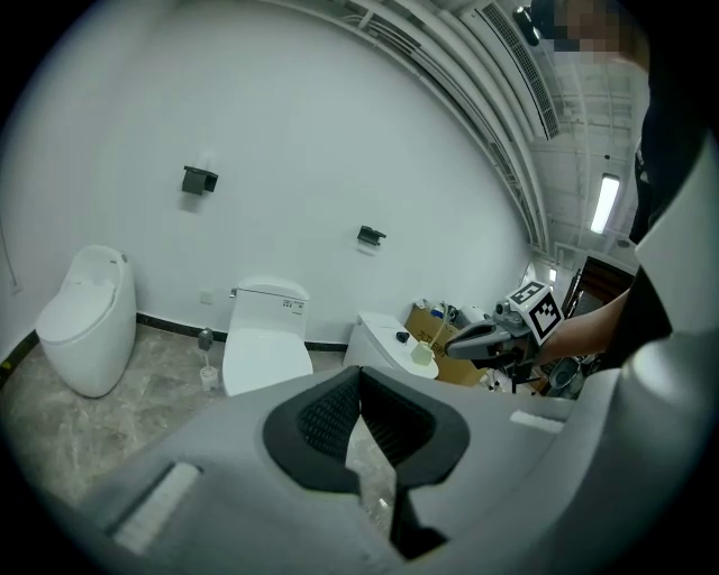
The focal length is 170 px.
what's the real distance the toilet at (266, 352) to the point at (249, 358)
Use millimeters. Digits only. 82
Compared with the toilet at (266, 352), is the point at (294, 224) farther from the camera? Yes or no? Yes
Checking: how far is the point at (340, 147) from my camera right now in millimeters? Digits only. 939
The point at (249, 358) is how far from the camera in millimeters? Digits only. 563
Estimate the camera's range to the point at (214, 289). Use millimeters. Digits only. 920
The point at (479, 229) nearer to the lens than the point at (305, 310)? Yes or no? No
